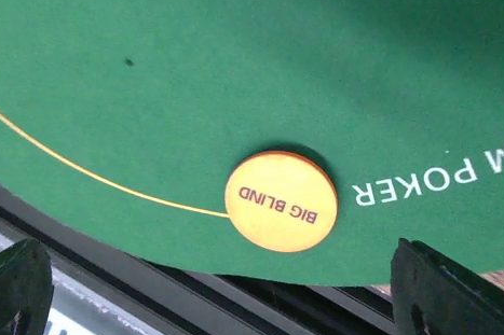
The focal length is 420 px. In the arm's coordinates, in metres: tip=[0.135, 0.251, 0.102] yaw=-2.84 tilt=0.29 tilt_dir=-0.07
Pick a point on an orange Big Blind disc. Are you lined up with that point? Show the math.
Orange Big Blind disc: at (282, 203)
Where the gripper would land: (278, 126)
Offset right in the picture ≈ 0.004 m
Offset up in the picture ≈ -0.033 m
Picture right, in the arm's axes = (cos(yaw), sin(yaw)) = (cos(-2.84), sin(-2.84)) = (-0.955, -0.297)
Picture up, in the arm's axes = (-sin(yaw), cos(yaw)) = (0.297, -0.955)
Move = offset right · picture right + offset up · picture up = 0.004 · (-0.955, -0.297) + (-0.033) · (0.297, -0.955) = (-0.014, 0.030) m
Target = tip + move = (0.135, 0.251) + (-0.014, 0.030) = (0.121, 0.281) m
Distance to move = √((-0.014)² + 0.030²) = 0.033 m
Lined up (within 0.02 m)? 0.033 ≥ 0.02, so no
